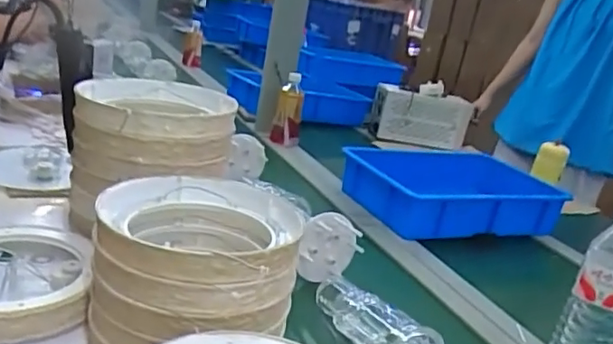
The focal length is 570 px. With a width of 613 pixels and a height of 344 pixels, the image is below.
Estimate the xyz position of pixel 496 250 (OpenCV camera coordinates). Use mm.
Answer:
(371, 154, 1131)

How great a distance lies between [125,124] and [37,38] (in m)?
1.692

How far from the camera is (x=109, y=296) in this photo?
0.553m

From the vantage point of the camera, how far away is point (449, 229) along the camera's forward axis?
1087 mm

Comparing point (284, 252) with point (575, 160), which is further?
point (575, 160)

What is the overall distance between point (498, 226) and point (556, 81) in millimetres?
1035

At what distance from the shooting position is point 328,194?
48.15 inches

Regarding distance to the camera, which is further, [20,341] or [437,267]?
[437,267]

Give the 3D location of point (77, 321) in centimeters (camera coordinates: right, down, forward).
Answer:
(-25.8, 16.9, 62.7)

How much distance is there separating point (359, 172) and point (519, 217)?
0.322m

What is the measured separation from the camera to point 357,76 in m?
2.218

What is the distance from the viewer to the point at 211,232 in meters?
0.703

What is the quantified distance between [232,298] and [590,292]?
17.31 inches

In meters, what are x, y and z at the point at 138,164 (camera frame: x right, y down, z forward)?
(-0.213, -0.009, 0.716)

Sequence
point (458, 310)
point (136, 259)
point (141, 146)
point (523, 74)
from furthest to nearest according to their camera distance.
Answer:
point (523, 74) → point (458, 310) → point (141, 146) → point (136, 259)

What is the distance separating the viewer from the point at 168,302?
0.522m

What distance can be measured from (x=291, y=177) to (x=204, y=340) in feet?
2.814

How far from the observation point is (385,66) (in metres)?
2.196

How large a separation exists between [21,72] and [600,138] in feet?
5.928

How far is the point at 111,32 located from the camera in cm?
257.4

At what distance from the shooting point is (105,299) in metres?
0.559

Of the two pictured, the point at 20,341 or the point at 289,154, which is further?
the point at 289,154

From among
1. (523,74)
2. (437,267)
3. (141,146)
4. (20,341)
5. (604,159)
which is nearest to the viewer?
(20,341)
